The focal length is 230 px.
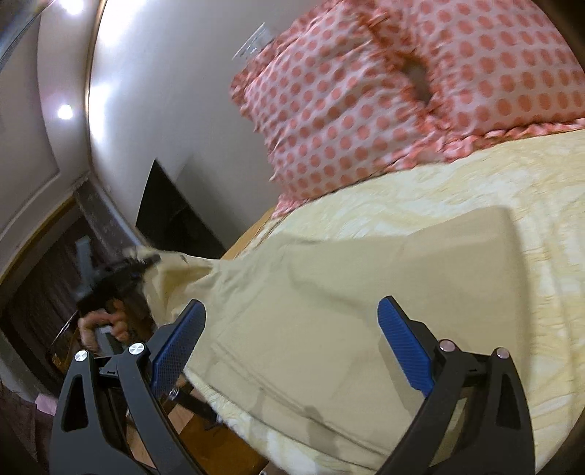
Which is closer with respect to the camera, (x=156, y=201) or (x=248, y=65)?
(x=248, y=65)

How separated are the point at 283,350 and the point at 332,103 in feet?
1.466

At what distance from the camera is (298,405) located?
12.8cm

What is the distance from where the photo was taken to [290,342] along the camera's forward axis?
195mm

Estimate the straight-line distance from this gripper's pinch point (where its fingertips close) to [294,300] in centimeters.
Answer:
12.3

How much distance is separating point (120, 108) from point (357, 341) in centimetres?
185.1

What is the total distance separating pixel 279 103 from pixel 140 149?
1.260 m

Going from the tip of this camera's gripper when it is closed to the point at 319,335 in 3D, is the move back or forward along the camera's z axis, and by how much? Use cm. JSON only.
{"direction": "forward", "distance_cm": 5.3}

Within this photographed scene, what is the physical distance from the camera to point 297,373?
158 mm

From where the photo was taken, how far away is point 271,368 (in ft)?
0.587

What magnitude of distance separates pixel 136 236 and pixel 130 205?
2.118 feet

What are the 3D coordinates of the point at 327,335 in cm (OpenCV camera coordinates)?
(2.9, 8.1, 17.6)

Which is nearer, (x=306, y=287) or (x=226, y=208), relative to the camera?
(x=306, y=287)

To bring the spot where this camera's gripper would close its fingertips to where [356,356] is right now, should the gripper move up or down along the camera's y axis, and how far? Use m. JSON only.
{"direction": "down", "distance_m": 0.047}

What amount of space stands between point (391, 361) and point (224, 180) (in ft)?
3.175

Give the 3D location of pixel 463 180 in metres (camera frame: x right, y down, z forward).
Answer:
(0.213, -0.074, 0.216)

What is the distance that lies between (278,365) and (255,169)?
2.457ft

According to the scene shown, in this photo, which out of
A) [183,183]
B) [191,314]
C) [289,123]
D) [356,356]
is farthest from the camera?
[183,183]

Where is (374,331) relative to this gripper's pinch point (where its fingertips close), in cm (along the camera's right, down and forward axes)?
(5.9, 3.2, 2.1)

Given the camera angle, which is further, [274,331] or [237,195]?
[237,195]

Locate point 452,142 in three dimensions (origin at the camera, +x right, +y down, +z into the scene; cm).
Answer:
(26.9, -16.4, 28.6)

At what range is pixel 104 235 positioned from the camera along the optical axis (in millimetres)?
2315

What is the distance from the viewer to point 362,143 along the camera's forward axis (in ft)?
1.309

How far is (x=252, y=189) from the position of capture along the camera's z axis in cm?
89.3

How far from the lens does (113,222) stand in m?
2.401

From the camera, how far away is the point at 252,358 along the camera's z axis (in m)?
0.204

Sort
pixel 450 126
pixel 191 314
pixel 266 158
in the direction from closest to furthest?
pixel 191 314, pixel 450 126, pixel 266 158
